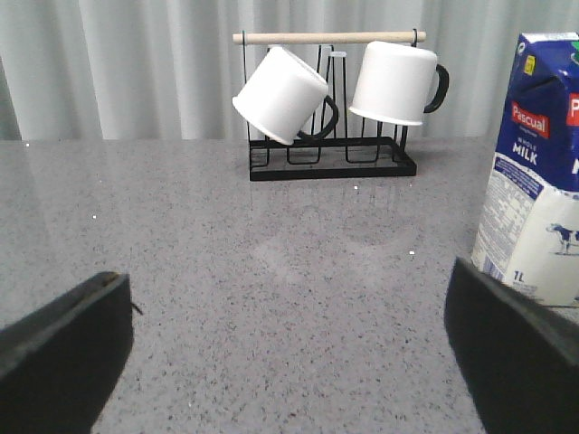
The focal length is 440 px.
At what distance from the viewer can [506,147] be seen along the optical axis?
1.191 feet

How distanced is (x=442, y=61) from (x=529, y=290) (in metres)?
0.500

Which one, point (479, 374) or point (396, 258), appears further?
point (396, 258)

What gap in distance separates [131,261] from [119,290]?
356mm

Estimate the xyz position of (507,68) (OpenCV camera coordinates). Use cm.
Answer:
(36.1, -21.4, 74.2)

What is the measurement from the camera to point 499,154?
0.371 metres

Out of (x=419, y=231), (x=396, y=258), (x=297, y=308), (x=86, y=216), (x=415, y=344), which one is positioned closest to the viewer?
(x=415, y=344)

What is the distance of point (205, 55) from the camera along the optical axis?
707 millimetres

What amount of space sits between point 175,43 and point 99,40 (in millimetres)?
111

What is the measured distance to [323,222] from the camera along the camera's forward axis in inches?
19.22

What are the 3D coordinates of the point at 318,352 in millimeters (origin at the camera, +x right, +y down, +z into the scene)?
(20, 110, 316)

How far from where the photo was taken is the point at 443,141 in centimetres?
74.1

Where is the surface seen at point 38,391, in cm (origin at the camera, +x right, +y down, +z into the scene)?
(-3.7, 2.9, 6.6)

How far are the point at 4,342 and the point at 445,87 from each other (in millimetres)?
598

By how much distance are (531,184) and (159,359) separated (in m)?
0.297

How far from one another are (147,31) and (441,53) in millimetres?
471

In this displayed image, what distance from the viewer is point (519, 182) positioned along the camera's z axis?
0.348m

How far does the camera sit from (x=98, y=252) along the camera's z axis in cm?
43.5

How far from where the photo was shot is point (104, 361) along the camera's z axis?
0.273 feet

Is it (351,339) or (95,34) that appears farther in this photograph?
(95,34)

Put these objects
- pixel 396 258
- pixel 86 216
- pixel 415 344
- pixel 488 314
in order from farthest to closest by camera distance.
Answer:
pixel 86 216 → pixel 396 258 → pixel 415 344 → pixel 488 314

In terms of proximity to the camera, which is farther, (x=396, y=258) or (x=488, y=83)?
(x=488, y=83)

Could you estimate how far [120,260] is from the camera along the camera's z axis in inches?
16.60
